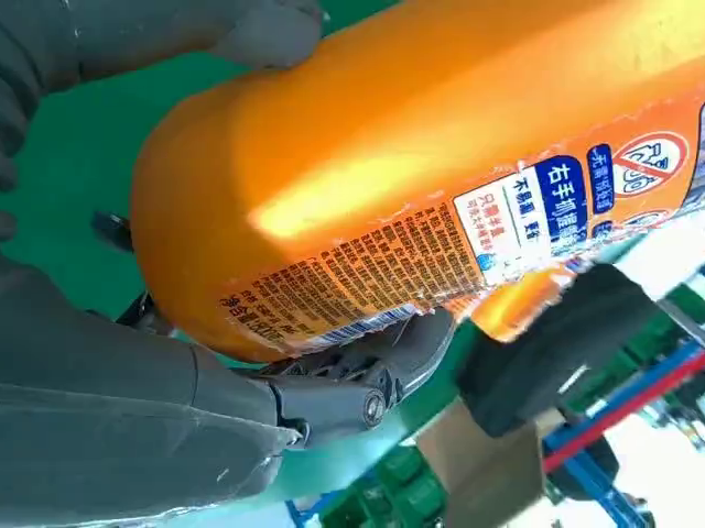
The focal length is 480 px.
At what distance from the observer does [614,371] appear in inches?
91.66

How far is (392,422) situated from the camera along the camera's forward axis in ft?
2.43

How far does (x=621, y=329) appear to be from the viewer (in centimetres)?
61.8

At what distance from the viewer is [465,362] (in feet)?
2.29

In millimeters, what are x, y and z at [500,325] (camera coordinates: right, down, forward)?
(143, 59, 464)

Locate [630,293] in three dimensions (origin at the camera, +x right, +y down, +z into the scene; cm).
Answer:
(36.4, 3.8, 63.1)

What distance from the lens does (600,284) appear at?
0.64m

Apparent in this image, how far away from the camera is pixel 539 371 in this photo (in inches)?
24.15

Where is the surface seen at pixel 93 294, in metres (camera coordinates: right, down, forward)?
(-0.146, 0.017, 0.263)

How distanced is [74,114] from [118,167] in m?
0.03

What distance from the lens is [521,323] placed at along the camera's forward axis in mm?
469

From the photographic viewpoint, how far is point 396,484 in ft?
8.65

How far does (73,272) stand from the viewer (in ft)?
0.81
